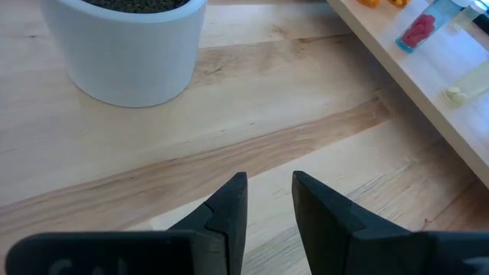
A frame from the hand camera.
From the camera's view, to reach the white plant pot at (130, 50), which way must the small bottle at (444, 14) travel horizontally? Left
Does the gripper undershoot the small bottle at (444, 14) with its fingertips when it advances 100 mm in its pointing direction? Yes
Along the gripper's pointing axis, does a displacement of 20 mm leave the fingertips short of the plane level with the white plant pot at (130, 50)? Yes
